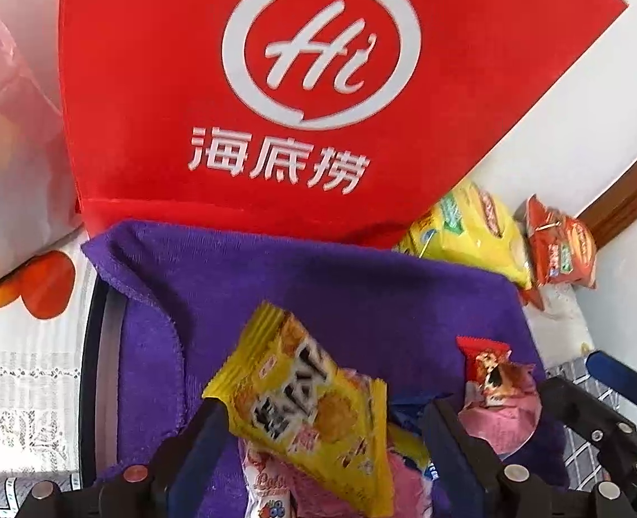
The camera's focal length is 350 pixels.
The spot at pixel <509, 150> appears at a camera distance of 36 cm.
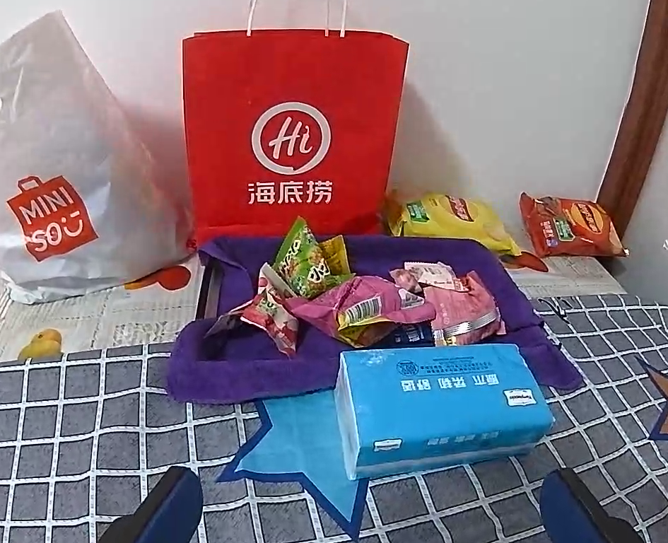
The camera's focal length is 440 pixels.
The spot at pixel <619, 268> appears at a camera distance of 71 cm.
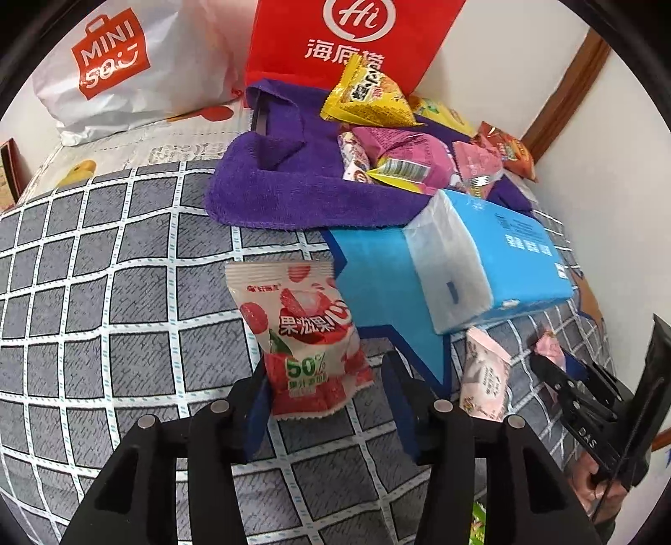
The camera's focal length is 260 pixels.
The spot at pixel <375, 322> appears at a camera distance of 15 cm.
